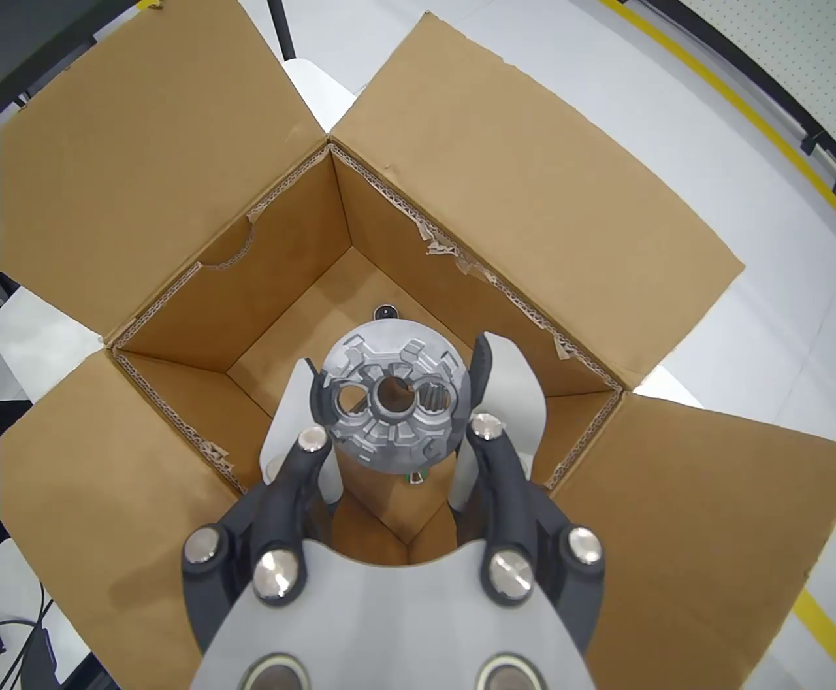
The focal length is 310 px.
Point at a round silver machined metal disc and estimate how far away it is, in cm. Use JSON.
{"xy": [401, 362], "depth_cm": 10.3}
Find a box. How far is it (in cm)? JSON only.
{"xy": [181, 207], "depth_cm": 20.6}
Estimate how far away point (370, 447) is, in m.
0.11
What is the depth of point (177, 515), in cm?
19.3
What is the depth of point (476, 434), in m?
0.08
